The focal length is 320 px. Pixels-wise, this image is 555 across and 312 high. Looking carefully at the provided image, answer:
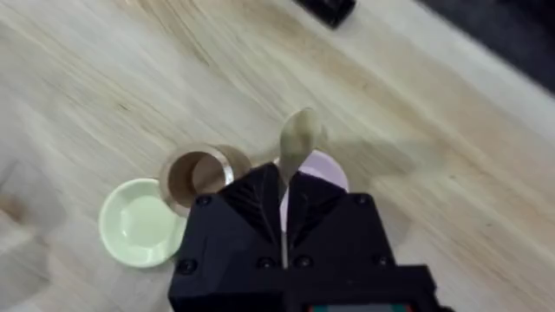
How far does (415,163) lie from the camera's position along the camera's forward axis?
0.979 feet

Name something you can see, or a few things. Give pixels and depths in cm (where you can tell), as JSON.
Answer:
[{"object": "container", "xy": [192, 176], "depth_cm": 27.3}, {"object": "spoon", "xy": [297, 142]}, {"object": "pink plate", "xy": [323, 170], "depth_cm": 28.9}]

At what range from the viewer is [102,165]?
0.30 m

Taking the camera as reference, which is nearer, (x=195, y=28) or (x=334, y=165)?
(x=334, y=165)

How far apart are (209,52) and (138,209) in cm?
16.3

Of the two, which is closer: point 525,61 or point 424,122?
point 424,122

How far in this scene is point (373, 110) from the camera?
11.93 inches

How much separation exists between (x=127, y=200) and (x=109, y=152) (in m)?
0.05

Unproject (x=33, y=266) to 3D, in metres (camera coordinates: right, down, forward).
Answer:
(-0.229, 0.107, 0.293)

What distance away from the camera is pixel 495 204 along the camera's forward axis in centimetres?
29.5

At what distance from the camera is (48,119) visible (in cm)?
30.4

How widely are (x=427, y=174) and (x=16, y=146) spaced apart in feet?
1.28

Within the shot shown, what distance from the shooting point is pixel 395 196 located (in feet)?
0.97

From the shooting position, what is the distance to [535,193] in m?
0.30

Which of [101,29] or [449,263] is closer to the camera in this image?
[449,263]

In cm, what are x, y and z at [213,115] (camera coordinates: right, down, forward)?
(-6.5, -3.4, 30.4)

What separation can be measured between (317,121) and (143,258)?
0.20 m

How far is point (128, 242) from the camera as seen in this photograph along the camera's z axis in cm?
28.8
